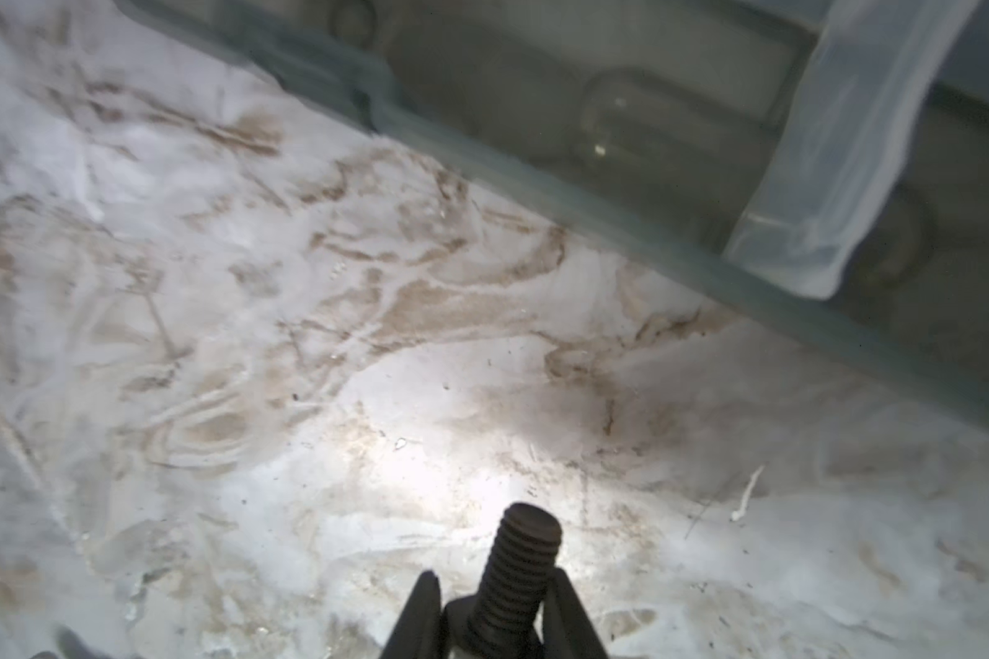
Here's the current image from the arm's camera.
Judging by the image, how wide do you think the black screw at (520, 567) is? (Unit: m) 0.013
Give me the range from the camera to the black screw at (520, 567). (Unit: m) 0.081
